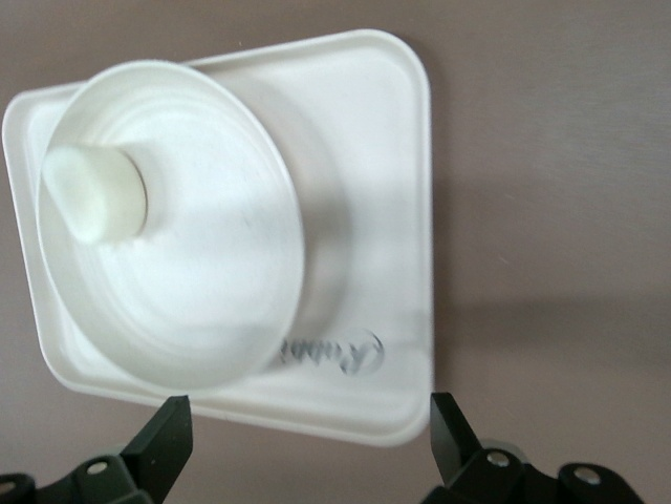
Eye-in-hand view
Tell me the end-effector-frame translation to the tray seen at x=367, y=158. Use cm.

2.7 centimetres right, 10.3 centimetres up and 6.1 centimetres forward

Find the left/right offset of the spot seen at x=94, y=194 relative to the tips of the gripper. Use cm.

13.2 centimetres left

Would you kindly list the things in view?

A white rectangular tray with dark script on it, a round white dish, a small white rounded object, and two black gripper fingers on a brownish-grey surface.

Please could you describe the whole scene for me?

A white rectangular tray with rounded corners lies on a plain brownish-grey surface, with dark cursive lettering near one edge. A round white dish sits on the tray, and a small white rounded object is inside the dish. Two black gripper fingers reach in from the bottom of the view.

fingertips to the plate seen at x=210, y=273, forward component along the gripper's axis only (cm)?

Approx. 10.3 centimetres

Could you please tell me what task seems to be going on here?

Possibly stacking or unstacking white dishes.

